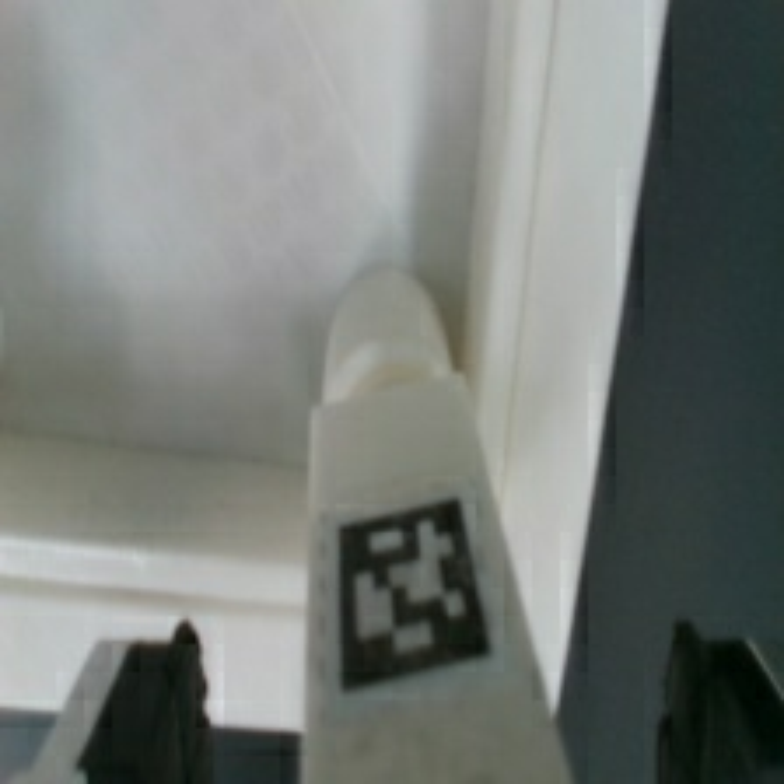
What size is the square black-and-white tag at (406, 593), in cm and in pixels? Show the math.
True span ≈ 2.0 cm
Edges: (342, 607), (472, 580)
Apparent span = sqrt((472 - 342)^2 + (607 - 580)^2) = 133 px
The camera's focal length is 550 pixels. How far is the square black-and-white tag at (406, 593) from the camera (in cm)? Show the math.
Distance from the camera = focal length * true span / apparent span = 550 * 2.0 / 133 = 8.3 cm
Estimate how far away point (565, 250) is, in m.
0.12
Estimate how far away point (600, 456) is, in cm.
16.3
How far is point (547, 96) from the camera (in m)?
0.11
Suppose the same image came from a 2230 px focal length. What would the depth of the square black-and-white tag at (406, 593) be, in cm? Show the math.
Distance from the camera = focal length * true span / apparent span = 2230 * 2.0 / 133 = 33.5 cm
